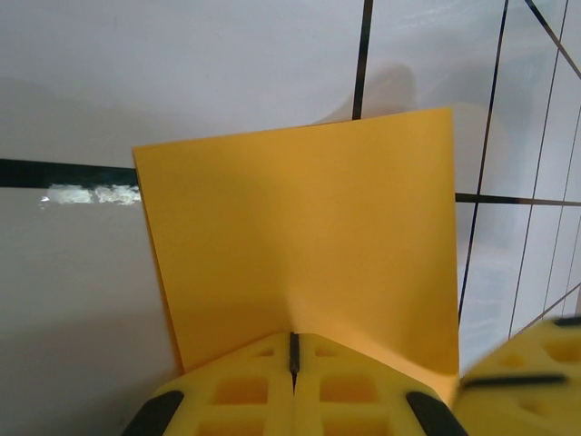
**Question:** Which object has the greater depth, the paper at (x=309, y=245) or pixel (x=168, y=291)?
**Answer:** The paper at (x=309, y=245).

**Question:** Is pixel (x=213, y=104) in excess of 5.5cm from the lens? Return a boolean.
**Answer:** True

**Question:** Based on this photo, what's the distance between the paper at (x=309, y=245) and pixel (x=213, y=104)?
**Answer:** 4.2cm.

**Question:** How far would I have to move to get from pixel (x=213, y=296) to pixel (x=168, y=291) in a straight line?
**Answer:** 1.1cm.

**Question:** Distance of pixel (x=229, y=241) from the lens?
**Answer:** 7.8cm.

